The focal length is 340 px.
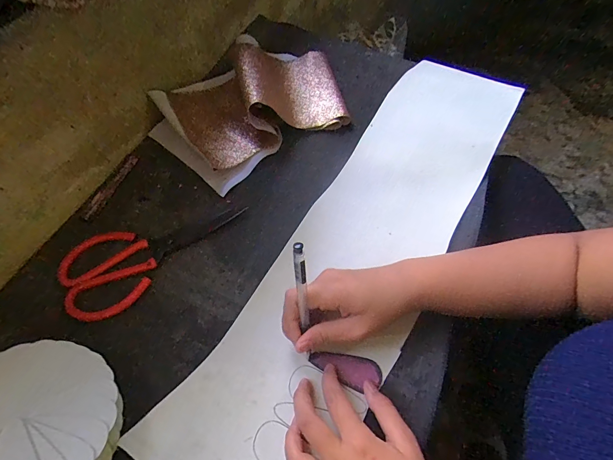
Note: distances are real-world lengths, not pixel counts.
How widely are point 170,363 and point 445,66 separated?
58.1 cm

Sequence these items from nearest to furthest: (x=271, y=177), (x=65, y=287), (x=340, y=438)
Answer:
(x=340, y=438) < (x=65, y=287) < (x=271, y=177)

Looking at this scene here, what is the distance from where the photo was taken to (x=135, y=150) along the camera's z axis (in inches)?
18.21

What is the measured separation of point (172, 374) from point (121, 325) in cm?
7.7

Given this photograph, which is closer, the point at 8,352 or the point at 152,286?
the point at 8,352

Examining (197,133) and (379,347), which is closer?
(379,347)

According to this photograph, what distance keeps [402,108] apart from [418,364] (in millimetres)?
343

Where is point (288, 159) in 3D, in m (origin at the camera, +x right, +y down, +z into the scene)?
(-0.024, -0.093, 0.456)

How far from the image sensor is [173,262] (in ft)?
1.252

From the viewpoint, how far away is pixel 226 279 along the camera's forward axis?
0.375 m

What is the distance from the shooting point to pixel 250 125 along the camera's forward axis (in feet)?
1.519

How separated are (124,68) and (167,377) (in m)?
0.354

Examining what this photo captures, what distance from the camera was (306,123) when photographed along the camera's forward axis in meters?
0.478

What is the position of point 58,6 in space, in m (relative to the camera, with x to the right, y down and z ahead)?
(-0.234, -0.211, 0.322)

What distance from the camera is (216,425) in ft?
0.980

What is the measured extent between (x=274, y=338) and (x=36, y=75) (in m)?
0.342

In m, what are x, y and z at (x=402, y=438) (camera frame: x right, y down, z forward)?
(0.077, 0.166, 0.273)

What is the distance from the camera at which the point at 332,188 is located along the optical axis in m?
0.446

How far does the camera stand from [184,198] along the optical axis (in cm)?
42.7

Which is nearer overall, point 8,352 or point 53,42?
point 8,352

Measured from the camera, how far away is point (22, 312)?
1.166 ft

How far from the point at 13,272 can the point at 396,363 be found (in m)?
0.417

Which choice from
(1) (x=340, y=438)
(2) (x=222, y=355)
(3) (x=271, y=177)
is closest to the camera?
(1) (x=340, y=438)
